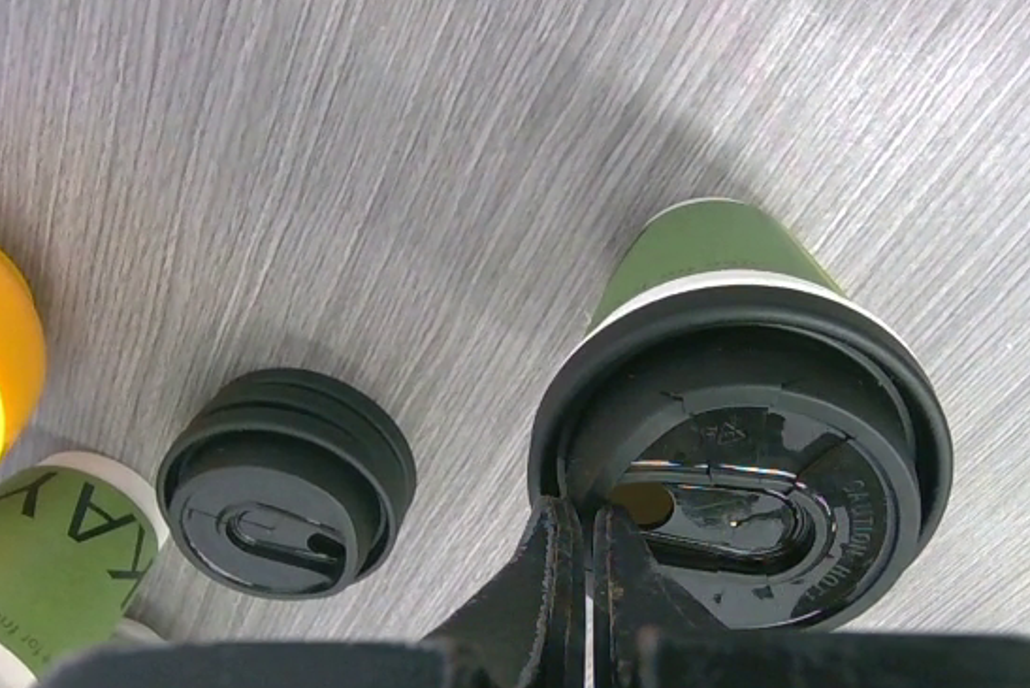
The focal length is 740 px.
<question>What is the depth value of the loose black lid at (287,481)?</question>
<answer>roughly 25.6 centimeters</answer>
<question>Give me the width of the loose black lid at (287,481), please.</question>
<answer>roughly 8.3 centimeters</answer>
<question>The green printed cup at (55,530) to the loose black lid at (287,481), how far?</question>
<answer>roughly 9.8 centimeters</answer>
